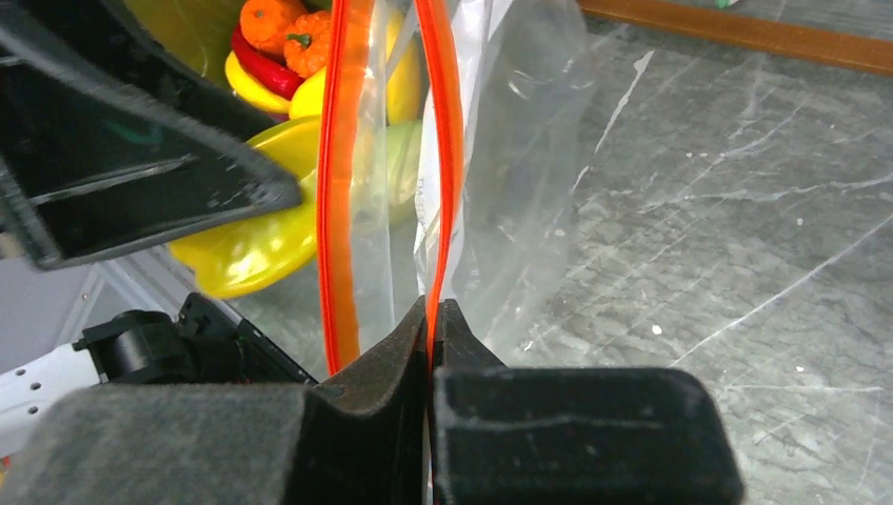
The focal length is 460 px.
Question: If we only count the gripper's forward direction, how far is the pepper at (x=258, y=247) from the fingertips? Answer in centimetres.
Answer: About 3 cm

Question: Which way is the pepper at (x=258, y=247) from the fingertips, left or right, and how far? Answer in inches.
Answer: Left 3 in

